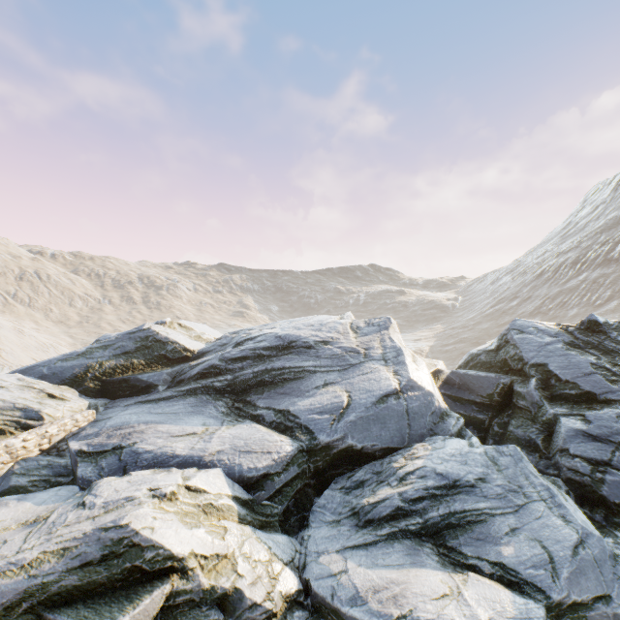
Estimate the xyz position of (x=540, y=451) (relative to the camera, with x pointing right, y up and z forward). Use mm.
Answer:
(8008, -4939, 10789)

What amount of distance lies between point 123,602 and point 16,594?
64.1 inches

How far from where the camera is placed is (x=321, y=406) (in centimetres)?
1150

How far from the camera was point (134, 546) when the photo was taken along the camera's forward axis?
5.72 meters

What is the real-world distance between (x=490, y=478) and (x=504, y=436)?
589cm

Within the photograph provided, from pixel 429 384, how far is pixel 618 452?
545 centimetres

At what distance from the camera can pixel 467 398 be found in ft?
47.0

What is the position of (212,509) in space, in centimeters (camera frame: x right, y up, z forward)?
(-234, -479, 746)

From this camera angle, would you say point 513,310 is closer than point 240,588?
No

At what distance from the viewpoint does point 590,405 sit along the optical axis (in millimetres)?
10281

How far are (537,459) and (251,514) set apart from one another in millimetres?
9523

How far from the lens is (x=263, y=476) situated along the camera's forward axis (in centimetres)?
874

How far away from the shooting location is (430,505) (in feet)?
26.0

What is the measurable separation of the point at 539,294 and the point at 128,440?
91134mm

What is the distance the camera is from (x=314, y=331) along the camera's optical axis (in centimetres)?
1708

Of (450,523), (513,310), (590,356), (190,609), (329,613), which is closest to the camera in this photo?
(190,609)

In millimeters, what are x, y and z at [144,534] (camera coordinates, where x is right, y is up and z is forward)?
(-3103, -4213, 5824)

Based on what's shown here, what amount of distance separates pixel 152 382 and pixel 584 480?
17581 mm

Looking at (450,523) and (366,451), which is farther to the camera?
(366,451)

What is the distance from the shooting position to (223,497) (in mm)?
7832

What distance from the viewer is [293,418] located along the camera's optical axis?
11.1 metres

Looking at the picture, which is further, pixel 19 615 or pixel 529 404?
pixel 529 404

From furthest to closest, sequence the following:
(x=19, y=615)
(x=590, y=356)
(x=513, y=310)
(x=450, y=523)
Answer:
(x=513, y=310), (x=590, y=356), (x=450, y=523), (x=19, y=615)
